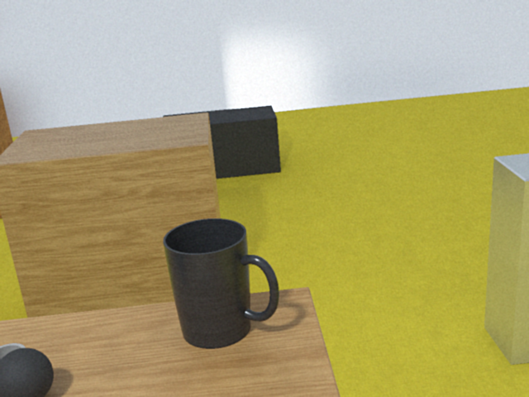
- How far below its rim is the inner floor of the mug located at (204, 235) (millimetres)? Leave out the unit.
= 110
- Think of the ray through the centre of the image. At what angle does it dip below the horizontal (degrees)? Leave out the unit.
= 22
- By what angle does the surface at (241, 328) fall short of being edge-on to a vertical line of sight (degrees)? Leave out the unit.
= 5
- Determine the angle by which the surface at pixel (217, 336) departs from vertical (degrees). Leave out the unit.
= 4
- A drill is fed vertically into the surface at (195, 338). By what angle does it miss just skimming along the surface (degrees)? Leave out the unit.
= 5
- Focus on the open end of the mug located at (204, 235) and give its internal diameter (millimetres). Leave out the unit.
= 81
